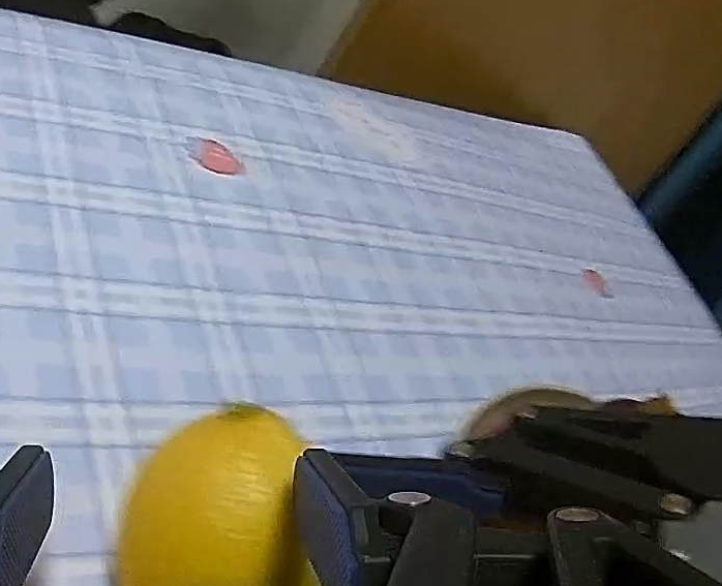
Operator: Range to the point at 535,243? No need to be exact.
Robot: I'd say 18 inches.
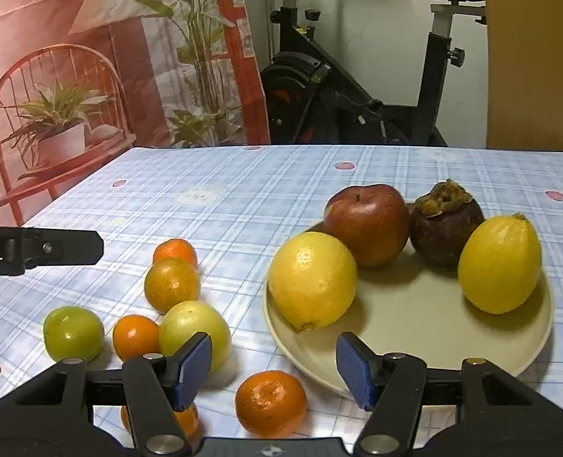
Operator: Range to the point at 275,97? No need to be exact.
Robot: I'd say 53 inches.
